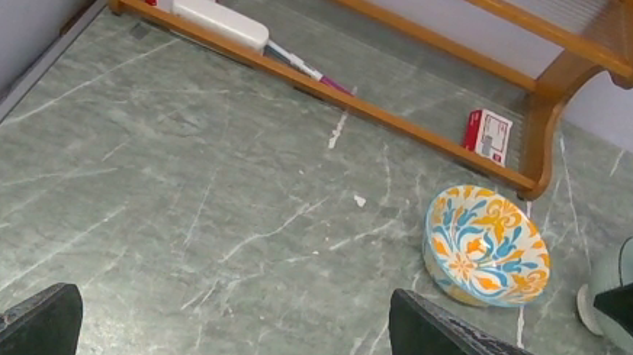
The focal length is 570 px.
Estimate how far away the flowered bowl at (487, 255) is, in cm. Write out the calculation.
True size ≈ 11.1 cm
Edges: (424, 243), (546, 248)
Size in the image = √((546 - 424)² + (248 - 243)²) = 122 px
Depth = focal length · true size / size in the image = 570 · 11.1 / 122 = 51.9 cm
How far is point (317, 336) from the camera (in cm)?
46.3
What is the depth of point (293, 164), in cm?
55.1
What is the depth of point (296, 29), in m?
0.653
